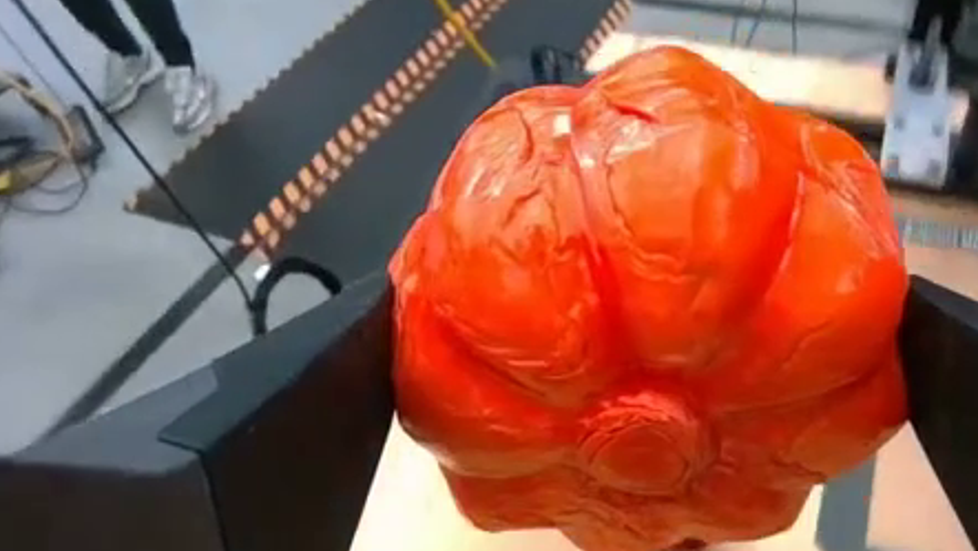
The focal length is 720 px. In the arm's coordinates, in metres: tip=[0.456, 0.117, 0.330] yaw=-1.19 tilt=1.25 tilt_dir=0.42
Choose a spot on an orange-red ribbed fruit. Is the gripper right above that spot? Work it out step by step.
Orange-red ribbed fruit: at (647, 275)
Spot straight below the gripper: (651, 317)
Gap right in the picture ≈ 0.000 m
Gap up in the picture ≈ -0.017 m, ignoring height (the point only appears above the landing spot because of the viewpoint)
Picture right, in the arm's axes = (cos(yaw), sin(yaw)) = (cos(-1.19), sin(-1.19)) = (0.372, -0.928)
Picture up, in the arm's axes = (-sin(yaw), cos(yaw)) = (0.928, 0.372)
Move = gap right × picture right + gap up × picture up = 0.000 × (0.372, -0.928) + (-0.017) × (0.928, 0.372) = (-0.016, -0.006) m
Target = tip + move = (0.456, 0.117) + (-0.016, -0.006) = (0.440, 0.111) m
Distance to move = √((-0.016)² + (-0.006)²) = 0.017 m
Lined up (within 0.02 m)? 0.017 < 0.02, so yes
